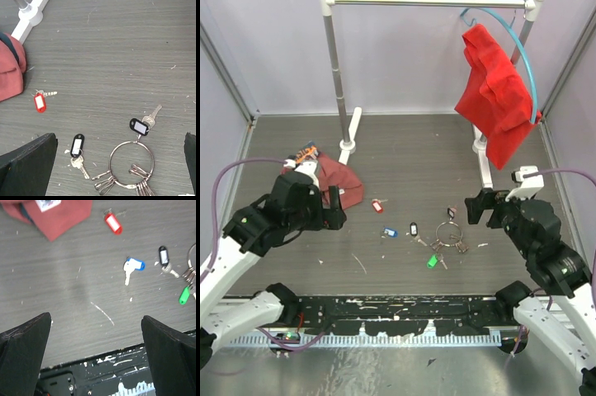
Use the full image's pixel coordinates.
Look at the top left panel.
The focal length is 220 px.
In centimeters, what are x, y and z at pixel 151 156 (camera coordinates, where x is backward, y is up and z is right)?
(-37.7, -10.3, 9.4)

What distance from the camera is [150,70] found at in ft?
1.493

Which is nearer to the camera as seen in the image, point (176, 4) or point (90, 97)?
point (90, 97)

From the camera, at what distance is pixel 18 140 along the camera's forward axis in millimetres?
486

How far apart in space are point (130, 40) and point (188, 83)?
16.8 cm

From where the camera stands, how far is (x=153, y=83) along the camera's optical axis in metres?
0.439

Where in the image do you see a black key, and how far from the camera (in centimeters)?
[78,145], 43.0 centimeters

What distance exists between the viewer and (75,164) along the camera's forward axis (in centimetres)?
41.7

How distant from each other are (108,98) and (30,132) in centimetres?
18.1

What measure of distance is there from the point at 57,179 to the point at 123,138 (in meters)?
0.148

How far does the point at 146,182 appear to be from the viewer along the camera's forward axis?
361 mm

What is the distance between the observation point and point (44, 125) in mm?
481

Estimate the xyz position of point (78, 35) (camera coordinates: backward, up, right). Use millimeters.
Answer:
(-565, 154, -46)

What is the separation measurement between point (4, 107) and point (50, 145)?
1.436 ft

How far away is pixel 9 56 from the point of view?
51.6cm

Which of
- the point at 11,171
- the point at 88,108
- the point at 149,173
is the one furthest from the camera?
the point at 88,108

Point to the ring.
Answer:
(131,164)

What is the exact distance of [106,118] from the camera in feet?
1.440

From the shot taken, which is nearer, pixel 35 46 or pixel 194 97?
pixel 194 97
